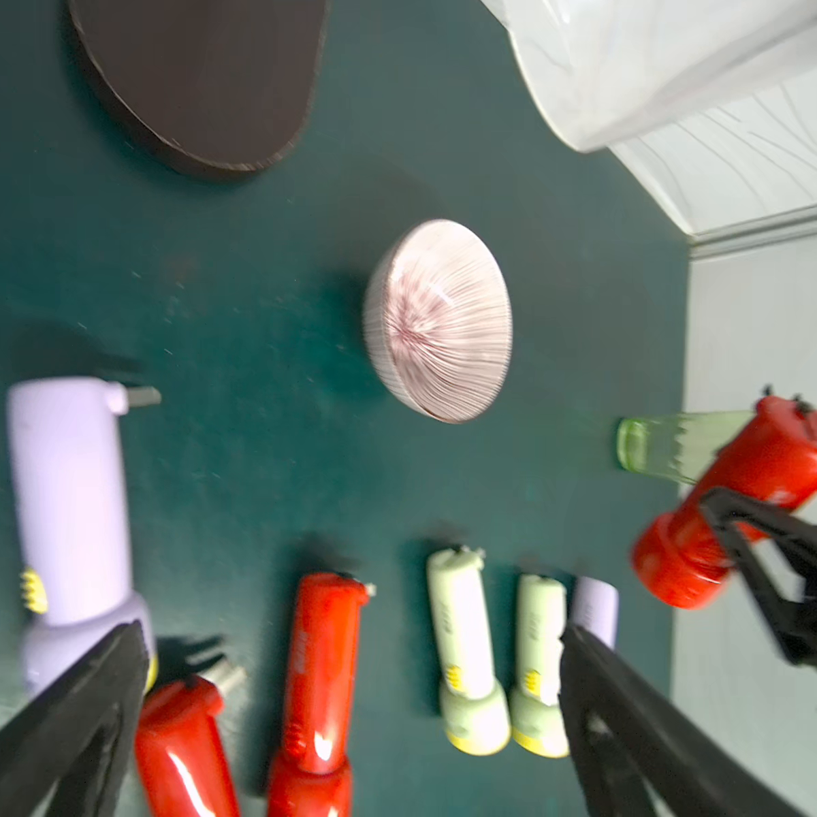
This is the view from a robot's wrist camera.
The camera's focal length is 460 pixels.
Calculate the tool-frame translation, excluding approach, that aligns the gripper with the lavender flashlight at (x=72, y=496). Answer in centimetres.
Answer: 10.6 cm left, then 2.3 cm down
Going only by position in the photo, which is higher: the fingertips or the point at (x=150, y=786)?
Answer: the fingertips
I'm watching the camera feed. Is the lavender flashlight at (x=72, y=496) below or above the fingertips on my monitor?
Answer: above
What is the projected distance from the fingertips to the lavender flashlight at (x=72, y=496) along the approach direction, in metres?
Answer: 0.076 m
